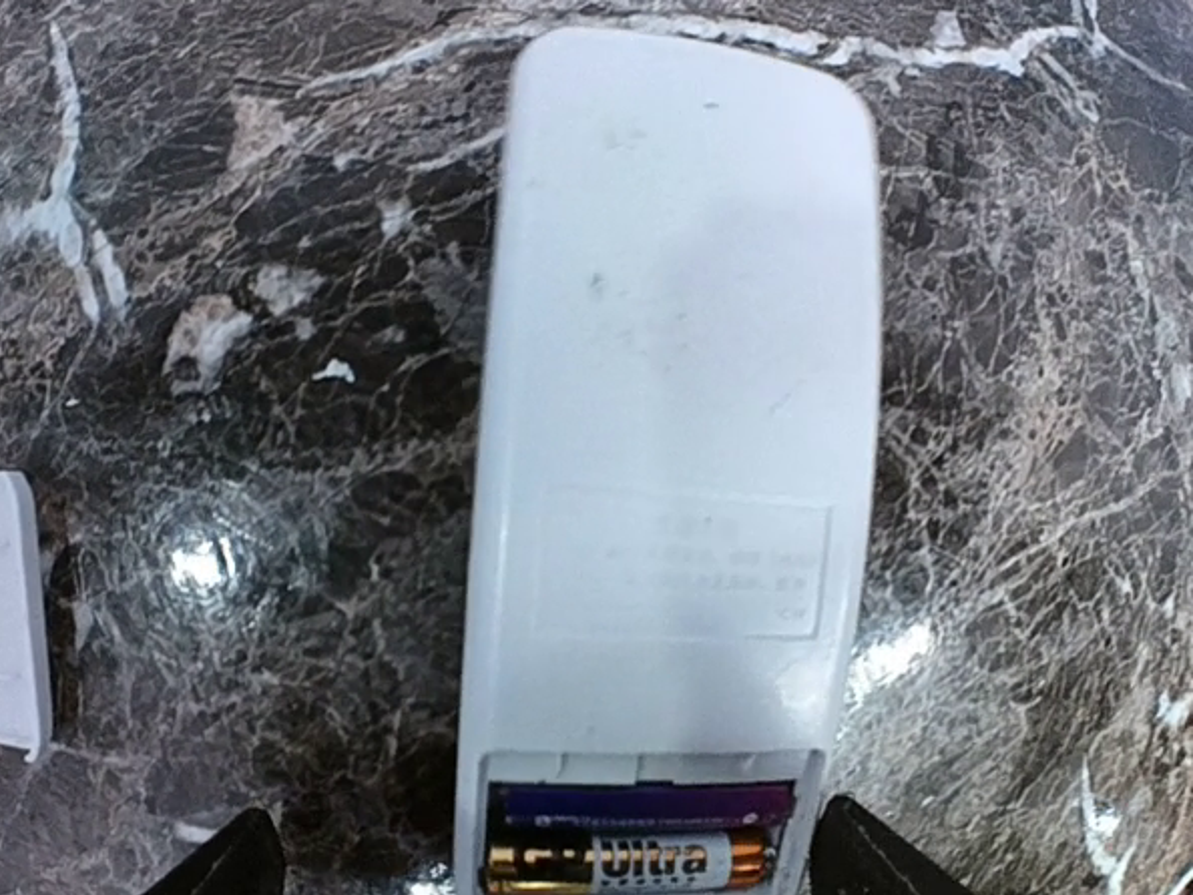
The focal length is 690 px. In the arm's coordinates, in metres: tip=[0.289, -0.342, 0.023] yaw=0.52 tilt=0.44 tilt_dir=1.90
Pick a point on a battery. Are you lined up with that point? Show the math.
Battery: at (531, 863)
Where the gripper would land: (549, 849)
Gap right in the picture ~ -0.003 m
Gap up in the picture ~ 0.001 m
Picture right, in the arm's axes = (cos(yaw), sin(yaw)) = (cos(0.52), sin(0.52)) = (0.868, 0.497)
Picture up, in the arm's axes = (-sin(yaw), cos(yaw)) = (-0.497, 0.868)
Move = gap right * picture right + gap up * picture up = -0.003 * (0.868, 0.497) + 0.001 * (-0.497, 0.868) = (-0.003, -0.001) m
New position = tip + move = (0.289, -0.342) + (-0.003, -0.001) = (0.286, -0.343) m
Distance to move = sqrt((-0.003)**2 + (-0.001)**2) = 0.003 m
Lined up (within 0.02 m)? 0.003 < 0.02, so yes
